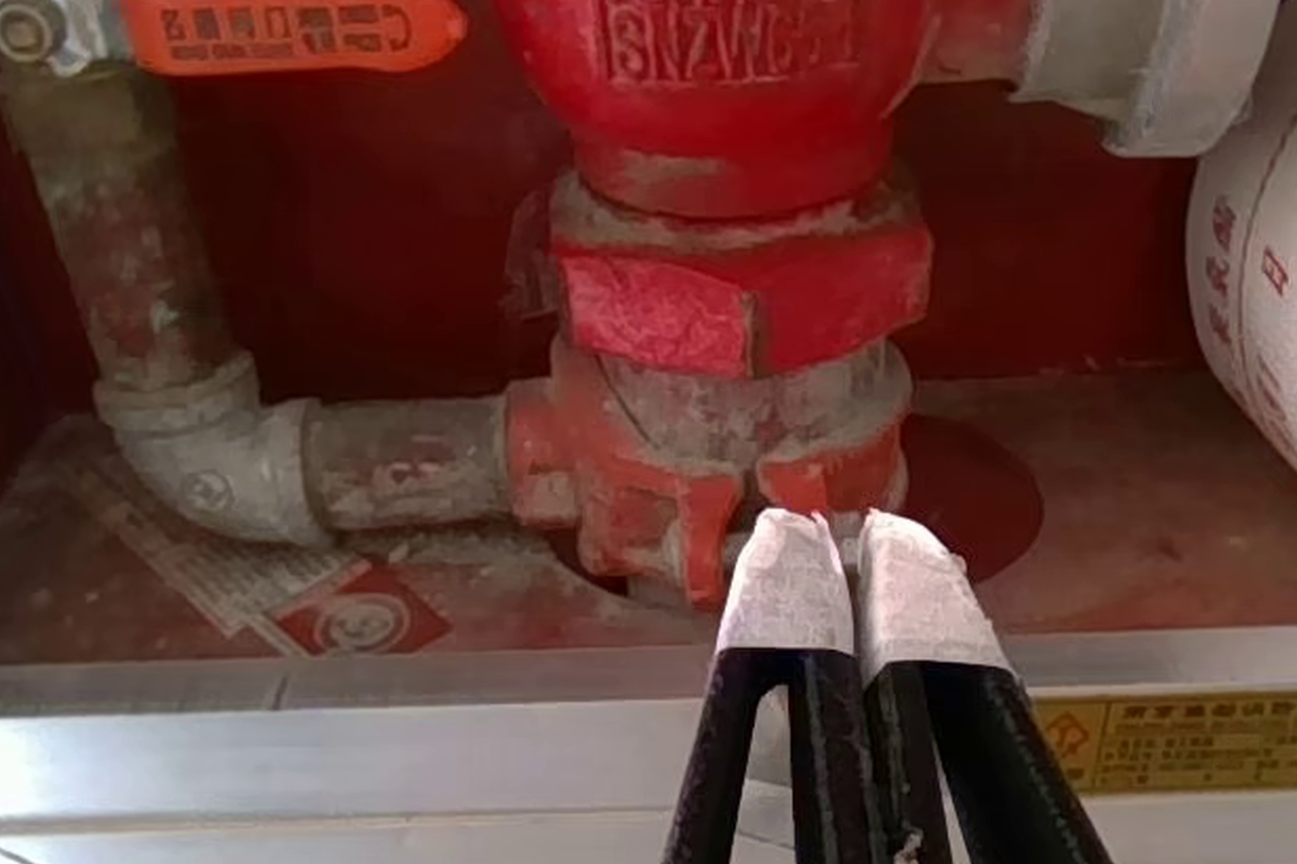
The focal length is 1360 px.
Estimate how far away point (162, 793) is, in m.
0.344
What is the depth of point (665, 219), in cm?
30.7
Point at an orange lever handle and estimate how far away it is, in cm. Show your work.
Location: (375, 24)
Edge pixels: (127, 29), (465, 24)
Span in the image = sqrt((465 - 127)^2 + (29 - 24)^2) = 338 px
Real span: about 7.1 cm
Depth = focal length * real span / span in the image = 1360 * 7.1 / 338 = 28.6 cm
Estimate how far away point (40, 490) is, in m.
0.428
